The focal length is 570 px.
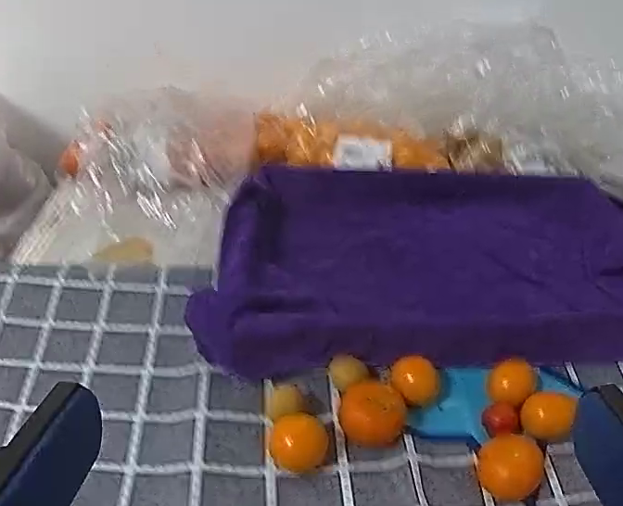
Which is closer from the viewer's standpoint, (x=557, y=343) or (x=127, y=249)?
(x=557, y=343)

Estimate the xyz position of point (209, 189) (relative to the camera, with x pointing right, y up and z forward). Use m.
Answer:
(-0.092, 0.057, 0.512)

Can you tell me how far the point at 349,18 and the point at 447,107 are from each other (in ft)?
0.486

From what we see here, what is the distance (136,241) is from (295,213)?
0.469ft

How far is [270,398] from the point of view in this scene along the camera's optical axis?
0.334m

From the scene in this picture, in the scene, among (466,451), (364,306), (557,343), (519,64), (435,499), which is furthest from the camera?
(519,64)

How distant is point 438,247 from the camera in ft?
1.566

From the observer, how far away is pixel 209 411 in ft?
1.125

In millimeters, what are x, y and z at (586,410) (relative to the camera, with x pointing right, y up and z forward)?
(55, -33, 103)

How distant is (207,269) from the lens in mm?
454

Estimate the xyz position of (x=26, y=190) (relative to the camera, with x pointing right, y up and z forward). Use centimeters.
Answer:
(-35.5, 7.4, 64.5)

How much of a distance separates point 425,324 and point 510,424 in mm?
85

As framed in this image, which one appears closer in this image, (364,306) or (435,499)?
(435,499)

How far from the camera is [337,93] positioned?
0.585 meters

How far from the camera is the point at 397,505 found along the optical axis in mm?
290

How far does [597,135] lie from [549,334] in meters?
0.323

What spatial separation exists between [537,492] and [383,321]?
0.477 feet

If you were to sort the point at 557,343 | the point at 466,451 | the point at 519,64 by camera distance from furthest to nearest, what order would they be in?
1. the point at 519,64
2. the point at 557,343
3. the point at 466,451

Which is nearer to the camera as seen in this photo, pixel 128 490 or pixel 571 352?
pixel 128 490

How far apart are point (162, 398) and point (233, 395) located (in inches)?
1.82

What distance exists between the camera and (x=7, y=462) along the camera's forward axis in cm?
7.8

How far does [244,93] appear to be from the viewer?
65.3 cm

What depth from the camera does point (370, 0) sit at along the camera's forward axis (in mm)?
583
